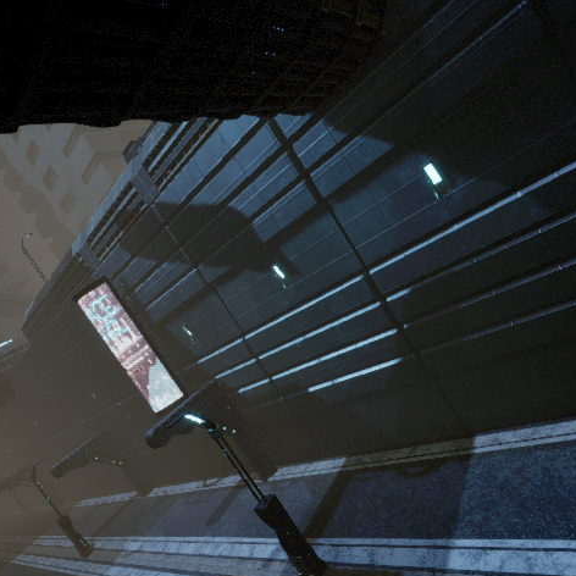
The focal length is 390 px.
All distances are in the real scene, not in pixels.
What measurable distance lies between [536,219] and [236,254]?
8.87m

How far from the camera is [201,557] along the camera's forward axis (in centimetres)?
1421

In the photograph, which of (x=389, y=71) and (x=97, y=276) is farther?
(x=97, y=276)

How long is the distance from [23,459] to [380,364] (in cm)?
4017

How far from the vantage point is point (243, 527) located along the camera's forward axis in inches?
566

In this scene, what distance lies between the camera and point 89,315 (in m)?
20.4

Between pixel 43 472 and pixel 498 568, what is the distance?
1598 inches

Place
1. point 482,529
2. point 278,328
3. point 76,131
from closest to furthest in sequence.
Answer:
1. point 482,529
2. point 278,328
3. point 76,131

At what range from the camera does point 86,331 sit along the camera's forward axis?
21356 millimetres

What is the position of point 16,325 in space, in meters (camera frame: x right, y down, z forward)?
(-36.20, 5.09, 53.97)

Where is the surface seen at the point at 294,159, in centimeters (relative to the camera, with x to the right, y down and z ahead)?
(22, -360, 1112)

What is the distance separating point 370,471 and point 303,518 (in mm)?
2705

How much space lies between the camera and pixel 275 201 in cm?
1214

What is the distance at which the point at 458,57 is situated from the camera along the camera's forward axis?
8.15m

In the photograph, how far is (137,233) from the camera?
15.9 meters

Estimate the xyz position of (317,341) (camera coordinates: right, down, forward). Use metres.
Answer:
(1.03, 1.80, 13.06)

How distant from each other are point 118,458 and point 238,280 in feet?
55.8

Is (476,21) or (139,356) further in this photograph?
(139,356)

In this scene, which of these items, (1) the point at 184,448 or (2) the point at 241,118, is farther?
(1) the point at 184,448

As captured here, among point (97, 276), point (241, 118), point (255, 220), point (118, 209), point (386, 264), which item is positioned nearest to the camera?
point (386, 264)

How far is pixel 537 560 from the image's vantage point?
7.07 metres

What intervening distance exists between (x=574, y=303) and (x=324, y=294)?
6544mm

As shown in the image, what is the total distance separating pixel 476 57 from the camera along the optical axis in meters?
7.99
